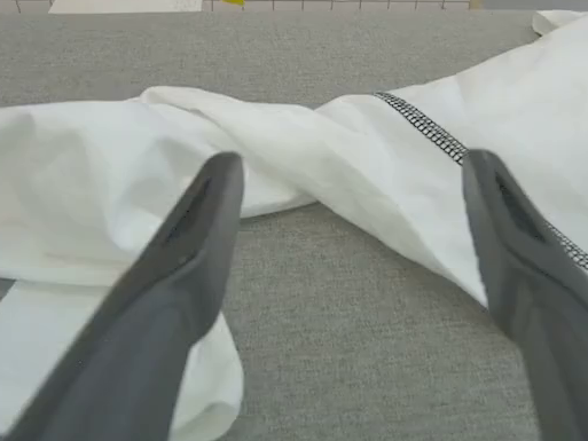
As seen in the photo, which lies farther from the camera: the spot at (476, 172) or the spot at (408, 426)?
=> The spot at (408, 426).
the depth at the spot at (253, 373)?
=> 19.6cm.
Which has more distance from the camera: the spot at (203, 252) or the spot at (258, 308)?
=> The spot at (258, 308).
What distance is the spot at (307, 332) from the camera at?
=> 20.6cm.
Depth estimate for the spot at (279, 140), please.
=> 21.7cm.
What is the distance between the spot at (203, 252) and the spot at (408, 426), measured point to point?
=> 12.8cm.
